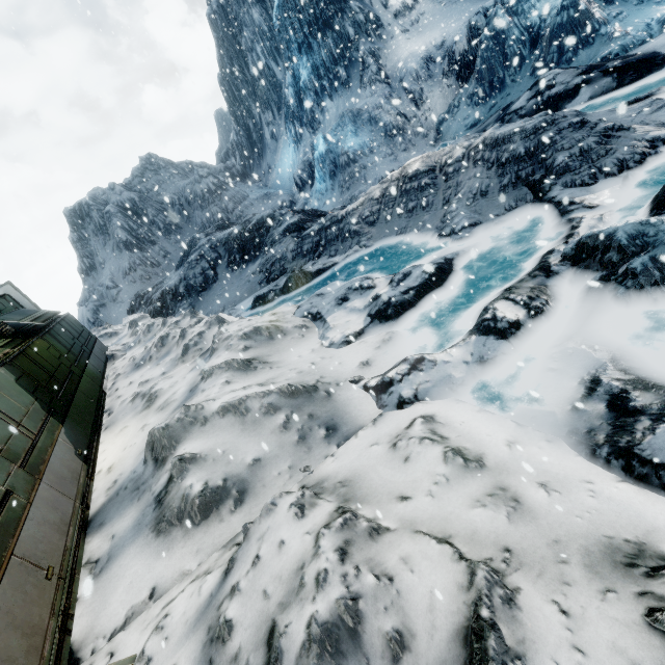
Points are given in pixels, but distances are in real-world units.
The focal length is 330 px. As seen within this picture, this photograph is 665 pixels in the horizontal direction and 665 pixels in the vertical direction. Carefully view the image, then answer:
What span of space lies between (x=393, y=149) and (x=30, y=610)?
2457 cm

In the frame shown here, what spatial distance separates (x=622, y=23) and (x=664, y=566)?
78.0 ft

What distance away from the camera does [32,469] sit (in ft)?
19.2

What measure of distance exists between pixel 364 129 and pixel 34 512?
24974 mm

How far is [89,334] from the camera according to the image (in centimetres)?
1719

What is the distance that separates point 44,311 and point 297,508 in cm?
1441

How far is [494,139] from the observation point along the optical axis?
10.4 m

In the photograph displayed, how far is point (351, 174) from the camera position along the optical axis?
2177 centimetres

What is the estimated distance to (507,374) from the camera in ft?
17.3

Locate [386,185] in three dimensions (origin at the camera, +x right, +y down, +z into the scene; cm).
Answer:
(226, -622, 1406)

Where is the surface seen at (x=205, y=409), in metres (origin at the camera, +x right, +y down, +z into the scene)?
(-2.53, 1.54, 6.61)

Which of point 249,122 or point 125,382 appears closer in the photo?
point 125,382

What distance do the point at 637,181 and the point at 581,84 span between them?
9528 millimetres

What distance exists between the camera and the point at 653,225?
17.2ft

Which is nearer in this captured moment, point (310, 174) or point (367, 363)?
point (367, 363)

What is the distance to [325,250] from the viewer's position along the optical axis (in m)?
14.7

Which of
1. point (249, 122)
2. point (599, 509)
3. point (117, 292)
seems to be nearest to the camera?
point (599, 509)

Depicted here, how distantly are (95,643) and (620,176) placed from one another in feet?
40.8

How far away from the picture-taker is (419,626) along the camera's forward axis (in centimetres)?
248

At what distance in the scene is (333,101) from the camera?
2895 cm

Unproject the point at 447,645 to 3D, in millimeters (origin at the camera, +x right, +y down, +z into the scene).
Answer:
(803, 2192, 2326)

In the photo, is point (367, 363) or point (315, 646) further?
point (367, 363)

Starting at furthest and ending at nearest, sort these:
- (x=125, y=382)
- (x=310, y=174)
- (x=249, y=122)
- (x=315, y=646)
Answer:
1. (x=249, y=122)
2. (x=310, y=174)
3. (x=125, y=382)
4. (x=315, y=646)
